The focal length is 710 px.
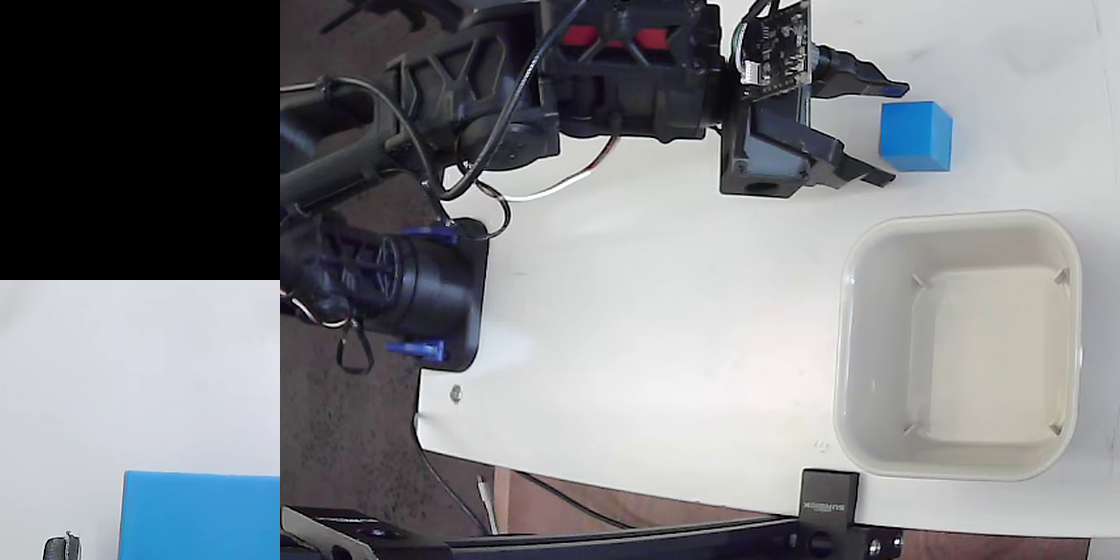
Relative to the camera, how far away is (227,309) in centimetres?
19.3

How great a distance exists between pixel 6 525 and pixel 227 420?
63 mm

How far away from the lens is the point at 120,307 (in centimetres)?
19.5

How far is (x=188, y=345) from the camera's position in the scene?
190 mm

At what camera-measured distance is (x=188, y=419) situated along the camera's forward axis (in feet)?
0.596

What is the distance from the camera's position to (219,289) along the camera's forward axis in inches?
7.69

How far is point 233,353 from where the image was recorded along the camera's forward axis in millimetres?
188

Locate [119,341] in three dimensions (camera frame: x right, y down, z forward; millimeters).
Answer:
(-6, -21, 191)

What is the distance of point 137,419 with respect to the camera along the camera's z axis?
0.598ft

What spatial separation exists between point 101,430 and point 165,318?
0.121 ft

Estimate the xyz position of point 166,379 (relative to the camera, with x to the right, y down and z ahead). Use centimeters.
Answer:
(0.7, -1.1, 18.6)

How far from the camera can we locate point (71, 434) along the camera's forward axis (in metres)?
0.182

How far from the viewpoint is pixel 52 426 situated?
0.183m

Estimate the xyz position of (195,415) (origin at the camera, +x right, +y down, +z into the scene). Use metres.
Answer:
(0.014, -0.001, 0.182)

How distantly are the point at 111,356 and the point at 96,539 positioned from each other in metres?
0.050

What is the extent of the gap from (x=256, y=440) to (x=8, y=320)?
77 millimetres

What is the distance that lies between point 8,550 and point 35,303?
0.232ft

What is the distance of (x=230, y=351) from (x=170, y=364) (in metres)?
0.017
